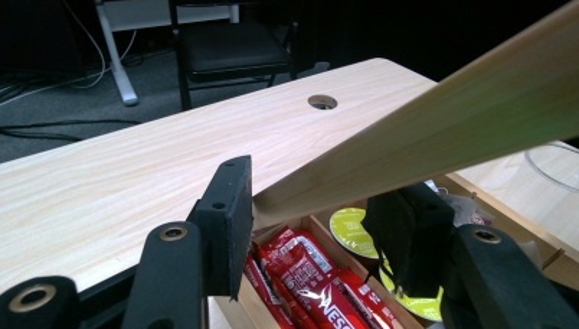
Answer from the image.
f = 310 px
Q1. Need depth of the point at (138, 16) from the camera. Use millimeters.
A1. 1741 mm.

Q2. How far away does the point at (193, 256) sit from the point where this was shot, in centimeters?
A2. 6.3 cm.

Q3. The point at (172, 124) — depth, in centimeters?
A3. 44.6 cm.

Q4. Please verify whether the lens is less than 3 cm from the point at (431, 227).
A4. No.

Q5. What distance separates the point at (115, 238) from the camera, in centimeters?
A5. 29.7 cm.

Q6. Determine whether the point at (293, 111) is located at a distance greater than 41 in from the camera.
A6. No.

